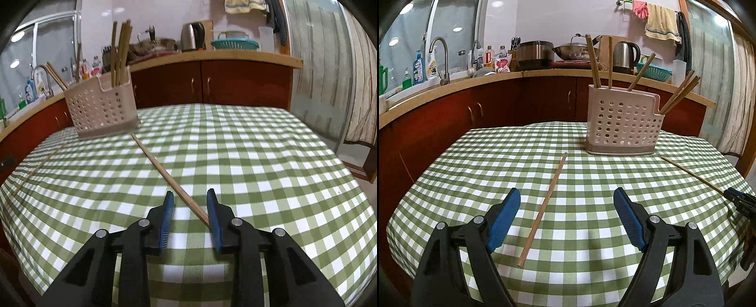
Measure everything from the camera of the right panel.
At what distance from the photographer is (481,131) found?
427mm

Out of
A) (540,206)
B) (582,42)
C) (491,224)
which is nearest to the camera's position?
(491,224)

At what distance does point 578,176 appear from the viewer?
0.853 ft

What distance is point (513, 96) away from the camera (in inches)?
30.50

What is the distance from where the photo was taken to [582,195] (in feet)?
0.719

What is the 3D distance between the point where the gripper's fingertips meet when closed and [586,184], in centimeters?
11.7

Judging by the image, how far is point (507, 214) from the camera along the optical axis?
88mm

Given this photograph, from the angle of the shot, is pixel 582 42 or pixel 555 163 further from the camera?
pixel 582 42

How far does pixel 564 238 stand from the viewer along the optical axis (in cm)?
15.5

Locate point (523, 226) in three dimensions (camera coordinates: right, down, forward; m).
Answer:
(-0.057, 0.095, 0.165)

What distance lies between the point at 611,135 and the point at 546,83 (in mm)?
626

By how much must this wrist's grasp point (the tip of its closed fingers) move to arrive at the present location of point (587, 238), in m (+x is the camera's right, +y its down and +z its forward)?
(0.024, 0.070, 0.024)

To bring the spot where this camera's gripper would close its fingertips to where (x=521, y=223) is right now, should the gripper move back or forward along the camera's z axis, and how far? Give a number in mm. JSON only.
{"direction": "forward", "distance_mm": 38}

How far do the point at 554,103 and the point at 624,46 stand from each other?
0.575 meters

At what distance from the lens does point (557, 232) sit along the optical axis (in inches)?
6.33

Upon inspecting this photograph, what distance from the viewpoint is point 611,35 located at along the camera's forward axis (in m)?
0.889

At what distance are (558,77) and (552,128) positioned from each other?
1.420 ft

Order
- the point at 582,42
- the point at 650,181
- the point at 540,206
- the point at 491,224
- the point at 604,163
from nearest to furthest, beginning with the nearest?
the point at 491,224, the point at 540,206, the point at 650,181, the point at 604,163, the point at 582,42

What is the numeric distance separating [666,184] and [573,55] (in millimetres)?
895

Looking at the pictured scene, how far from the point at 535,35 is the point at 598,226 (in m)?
1.621

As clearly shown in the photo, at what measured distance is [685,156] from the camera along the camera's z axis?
319mm

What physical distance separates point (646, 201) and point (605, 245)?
0.107 meters

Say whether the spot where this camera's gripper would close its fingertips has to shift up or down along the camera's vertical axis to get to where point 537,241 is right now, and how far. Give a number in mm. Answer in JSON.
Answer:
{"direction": "down", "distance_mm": 71}

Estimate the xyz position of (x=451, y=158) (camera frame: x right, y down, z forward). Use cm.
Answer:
(-30.2, 1.5, 28.9)

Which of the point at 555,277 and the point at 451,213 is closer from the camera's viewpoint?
the point at 555,277

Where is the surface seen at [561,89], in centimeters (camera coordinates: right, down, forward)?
(-3.2, -34.3, 74.9)

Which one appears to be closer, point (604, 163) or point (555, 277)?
point (555, 277)
